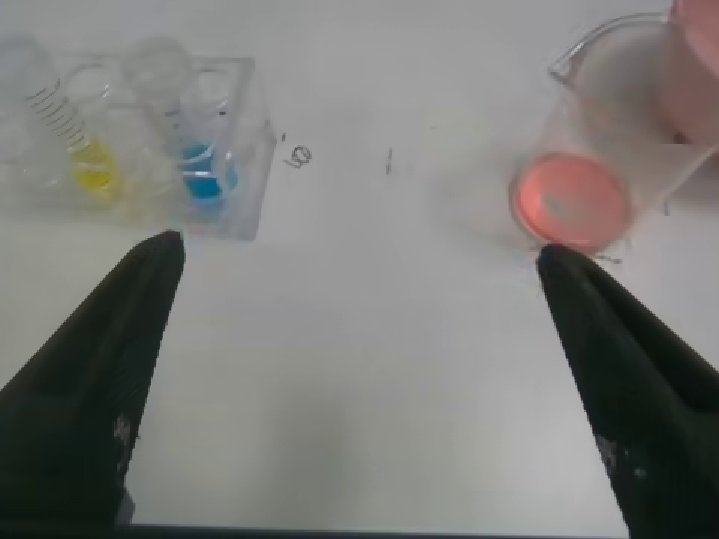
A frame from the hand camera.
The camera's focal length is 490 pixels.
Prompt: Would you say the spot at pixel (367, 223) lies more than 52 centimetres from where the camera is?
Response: nope

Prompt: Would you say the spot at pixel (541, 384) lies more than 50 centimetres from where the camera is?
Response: nope

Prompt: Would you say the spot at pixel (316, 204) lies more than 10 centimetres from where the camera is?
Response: yep

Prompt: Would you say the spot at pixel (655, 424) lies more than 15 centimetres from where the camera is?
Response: nope

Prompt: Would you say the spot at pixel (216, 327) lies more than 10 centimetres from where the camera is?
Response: yep

